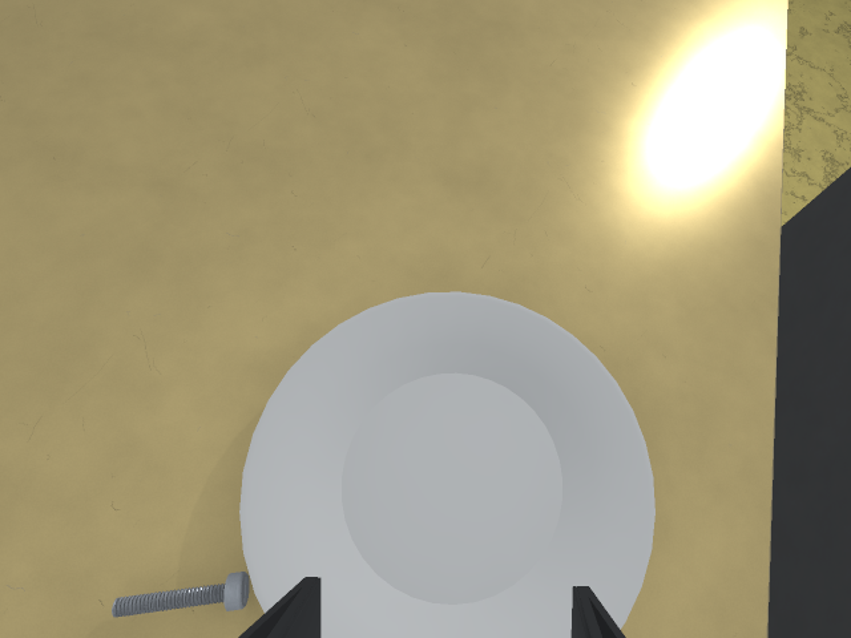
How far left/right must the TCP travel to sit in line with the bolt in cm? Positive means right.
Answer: -12.1
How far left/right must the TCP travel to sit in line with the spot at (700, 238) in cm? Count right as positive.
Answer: 15.6
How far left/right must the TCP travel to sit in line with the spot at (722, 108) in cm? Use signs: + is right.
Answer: 19.7
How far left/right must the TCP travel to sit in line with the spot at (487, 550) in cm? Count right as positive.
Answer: 0.9
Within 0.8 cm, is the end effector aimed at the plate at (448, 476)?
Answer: Nope.
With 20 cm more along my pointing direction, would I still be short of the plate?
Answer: Nope.
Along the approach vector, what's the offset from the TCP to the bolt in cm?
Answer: 9.0
